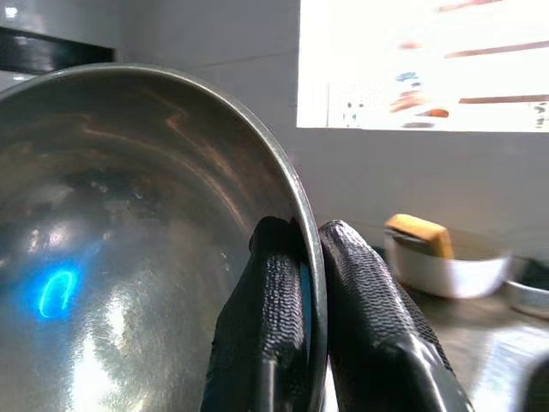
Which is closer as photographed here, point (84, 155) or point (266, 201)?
point (266, 201)

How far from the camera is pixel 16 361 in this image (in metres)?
0.12

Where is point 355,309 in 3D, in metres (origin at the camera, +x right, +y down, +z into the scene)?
(0.015, 0.020, 0.064)

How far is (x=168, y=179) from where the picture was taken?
13.1cm

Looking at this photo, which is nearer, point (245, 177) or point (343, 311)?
point (343, 311)

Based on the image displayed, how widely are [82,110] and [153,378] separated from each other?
0.314 feet

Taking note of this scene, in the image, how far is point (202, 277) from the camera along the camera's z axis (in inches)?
4.84

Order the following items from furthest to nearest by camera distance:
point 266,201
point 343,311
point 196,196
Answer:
point 196,196
point 266,201
point 343,311

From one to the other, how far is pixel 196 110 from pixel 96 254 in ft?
0.23

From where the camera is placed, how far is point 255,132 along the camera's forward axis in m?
0.09

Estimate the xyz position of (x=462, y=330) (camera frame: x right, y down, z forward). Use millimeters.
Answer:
(184, 128, 341)

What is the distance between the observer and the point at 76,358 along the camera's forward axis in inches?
4.81

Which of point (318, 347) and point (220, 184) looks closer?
point (318, 347)

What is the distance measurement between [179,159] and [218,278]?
0.05 meters

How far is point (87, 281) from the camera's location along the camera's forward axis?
13.0cm

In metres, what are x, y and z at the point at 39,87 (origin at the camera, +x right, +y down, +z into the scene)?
(-0.076, -0.037, 0.110)

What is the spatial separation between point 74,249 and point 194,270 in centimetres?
5.0

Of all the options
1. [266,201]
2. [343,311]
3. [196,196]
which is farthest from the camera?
[196,196]

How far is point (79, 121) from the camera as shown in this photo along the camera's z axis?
124 mm

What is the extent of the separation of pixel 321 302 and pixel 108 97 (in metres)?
0.10

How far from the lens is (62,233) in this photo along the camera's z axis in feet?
0.44

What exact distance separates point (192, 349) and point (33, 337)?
0.197ft

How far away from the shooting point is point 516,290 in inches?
14.49
